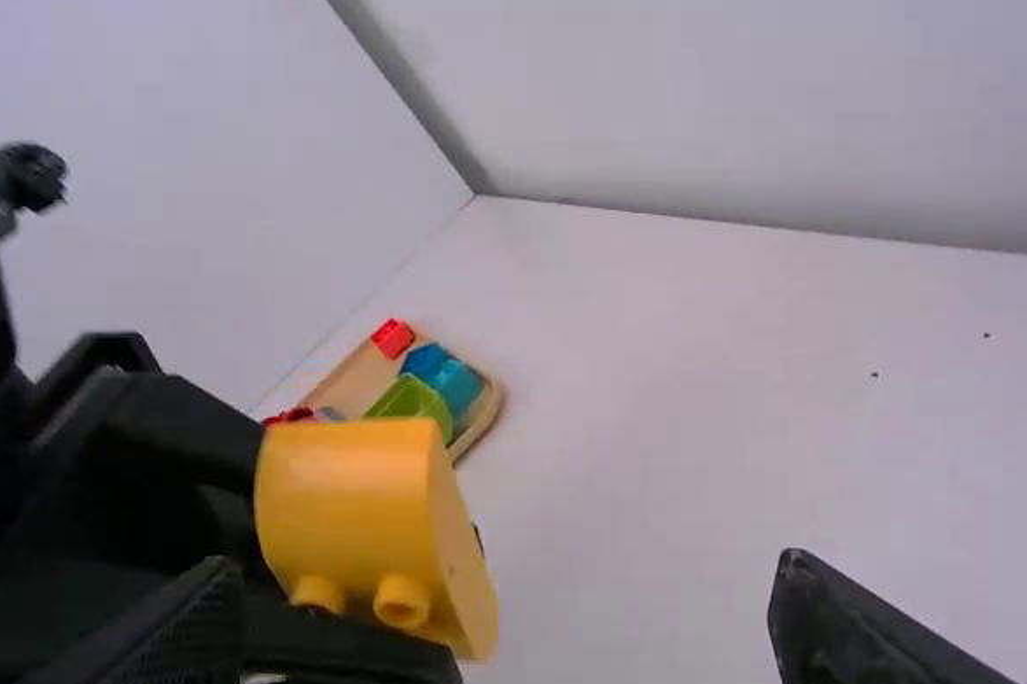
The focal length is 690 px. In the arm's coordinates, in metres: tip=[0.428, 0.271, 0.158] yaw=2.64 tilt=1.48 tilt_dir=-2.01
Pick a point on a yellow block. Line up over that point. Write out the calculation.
Yellow block: pixel (361, 515)
Going straight down, the gripper lands: below the image
Error right in the image ≈ -0.024 m
Error up in the image ≈ 0.021 m
Image right, in the arm's axes = (cos(yaw), sin(yaw)) = (cos(2.64), sin(2.64)) = (-0.877, 0.481)
Image up, in the arm's axes = (-sin(yaw), cos(yaw)) = (-0.481, -0.877)
Move = error right × image right + error up × image up = -0.024 × (-0.877, 0.481) + 0.021 × (-0.481, -0.877) = (0.011, -0.030) m
New position = tip + move = (0.428, 0.271) + (0.011, -0.030) = (0.439, 0.241) m
Length of the move = √(0.011² + (-0.030)²) = 0.032 m
Lined up already (within 0.02 m)? 0.032 ≥ 0.02, so no
